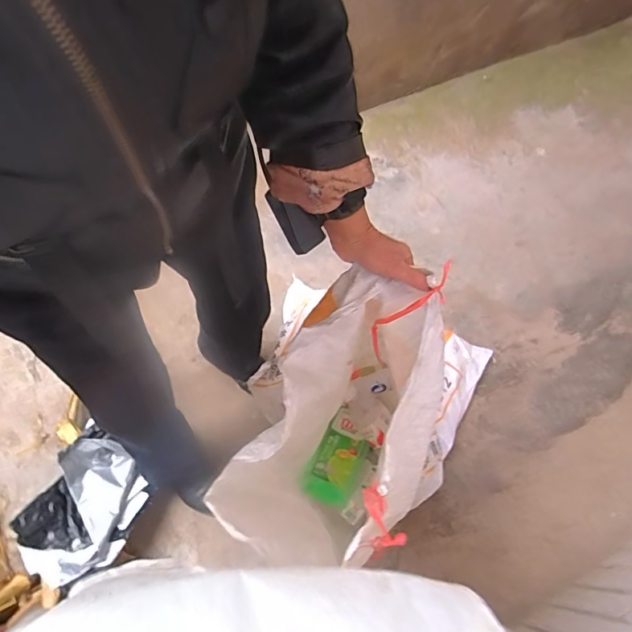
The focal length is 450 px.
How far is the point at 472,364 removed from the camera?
108.5 cm

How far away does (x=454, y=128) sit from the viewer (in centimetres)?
147.5

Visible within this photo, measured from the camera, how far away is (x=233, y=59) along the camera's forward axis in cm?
22.8

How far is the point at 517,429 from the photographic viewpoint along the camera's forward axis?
1.057 metres

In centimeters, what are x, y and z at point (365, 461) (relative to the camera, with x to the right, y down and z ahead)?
(9.6, 28.3, 88.3)

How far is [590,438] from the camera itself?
3.342 ft

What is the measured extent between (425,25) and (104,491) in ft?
4.629

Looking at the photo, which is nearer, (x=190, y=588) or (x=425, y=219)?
(x=190, y=588)

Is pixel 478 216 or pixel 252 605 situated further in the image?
pixel 478 216

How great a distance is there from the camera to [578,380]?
109.3 cm

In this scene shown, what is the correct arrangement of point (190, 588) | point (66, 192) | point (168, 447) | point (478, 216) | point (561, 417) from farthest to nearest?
point (478, 216) → point (561, 417) → point (168, 447) → point (190, 588) → point (66, 192)

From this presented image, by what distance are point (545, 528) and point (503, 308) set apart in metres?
0.538

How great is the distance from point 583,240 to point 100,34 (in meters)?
1.519

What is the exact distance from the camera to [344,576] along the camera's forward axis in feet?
1.397

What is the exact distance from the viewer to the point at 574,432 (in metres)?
1.032

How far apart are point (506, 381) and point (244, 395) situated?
64.9cm

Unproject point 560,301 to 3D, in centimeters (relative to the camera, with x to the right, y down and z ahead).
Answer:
(63.6, -3.9, 118.1)

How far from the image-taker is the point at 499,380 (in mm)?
1129

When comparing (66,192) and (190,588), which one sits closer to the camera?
(66,192)

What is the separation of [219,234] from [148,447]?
0.482 metres

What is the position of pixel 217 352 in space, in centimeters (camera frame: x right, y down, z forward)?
(-22.2, 8.2, 102.1)

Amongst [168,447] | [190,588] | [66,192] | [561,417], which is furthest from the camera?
[561,417]

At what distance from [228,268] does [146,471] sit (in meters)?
0.461
